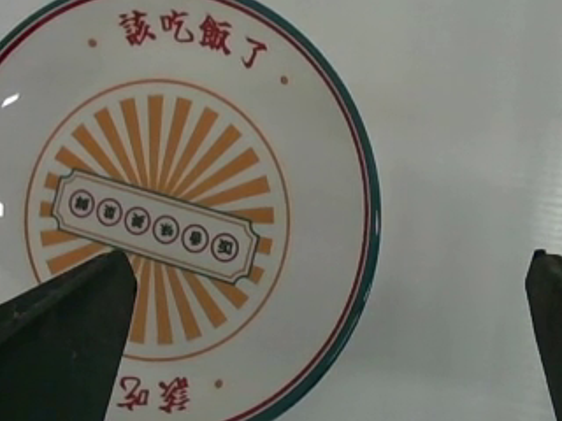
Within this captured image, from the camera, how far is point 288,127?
29.2cm

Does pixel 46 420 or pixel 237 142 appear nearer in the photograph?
pixel 46 420

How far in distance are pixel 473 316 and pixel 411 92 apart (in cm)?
9.7

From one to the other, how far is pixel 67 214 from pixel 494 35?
20.4 cm

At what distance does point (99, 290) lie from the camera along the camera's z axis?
134 mm

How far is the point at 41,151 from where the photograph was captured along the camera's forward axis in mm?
324

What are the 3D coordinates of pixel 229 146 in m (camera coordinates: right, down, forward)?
(-0.022, -0.028, 0.301)

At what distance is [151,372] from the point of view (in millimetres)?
312

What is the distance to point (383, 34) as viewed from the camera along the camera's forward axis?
0.939ft

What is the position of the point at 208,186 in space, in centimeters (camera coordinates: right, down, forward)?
(-3.1, -1.1, 30.5)

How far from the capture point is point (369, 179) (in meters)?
0.274

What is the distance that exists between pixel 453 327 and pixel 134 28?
0.187 meters

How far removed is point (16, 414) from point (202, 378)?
0.676ft

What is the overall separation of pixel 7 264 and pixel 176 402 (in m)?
0.101

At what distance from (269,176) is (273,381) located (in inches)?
3.39

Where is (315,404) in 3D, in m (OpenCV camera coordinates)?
(0.015, 0.083, 0.300)

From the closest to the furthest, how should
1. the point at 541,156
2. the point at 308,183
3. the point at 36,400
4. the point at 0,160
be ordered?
the point at 36,400 < the point at 541,156 < the point at 308,183 < the point at 0,160

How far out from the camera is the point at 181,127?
0.307m

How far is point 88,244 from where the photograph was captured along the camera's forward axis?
12.64 inches

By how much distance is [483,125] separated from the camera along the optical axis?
276 mm

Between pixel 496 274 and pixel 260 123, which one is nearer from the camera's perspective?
pixel 496 274

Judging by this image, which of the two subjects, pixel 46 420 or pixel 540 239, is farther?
pixel 540 239

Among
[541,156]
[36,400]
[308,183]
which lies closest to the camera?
[36,400]
